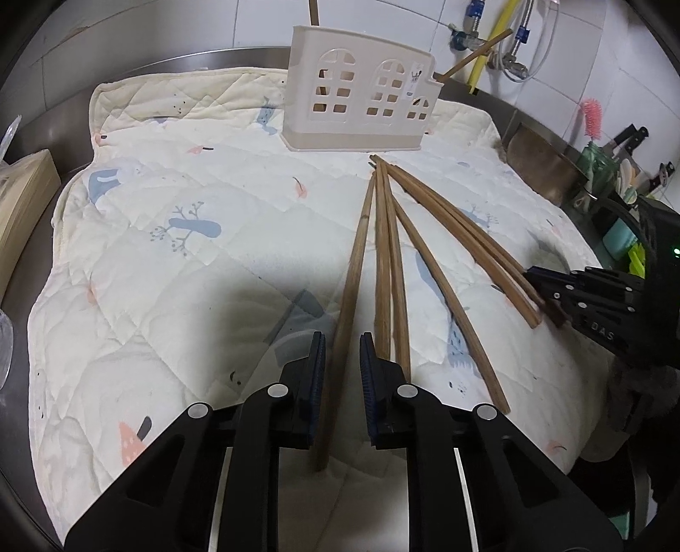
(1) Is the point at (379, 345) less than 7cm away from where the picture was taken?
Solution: No.
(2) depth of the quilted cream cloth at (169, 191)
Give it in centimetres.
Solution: 18.9cm.
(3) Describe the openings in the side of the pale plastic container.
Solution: Arched, window-like cutouts
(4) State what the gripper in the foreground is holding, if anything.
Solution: The gripper in the foreground is open and isn't holding anything.
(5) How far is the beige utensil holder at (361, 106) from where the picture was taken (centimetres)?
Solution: 24.2cm.
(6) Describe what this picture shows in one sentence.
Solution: Several wooden chopsticks lie on a quilted cream cloth in front of a pale perforated utensil holder, with an open black gripper in the foreground and another black gripper at the right.
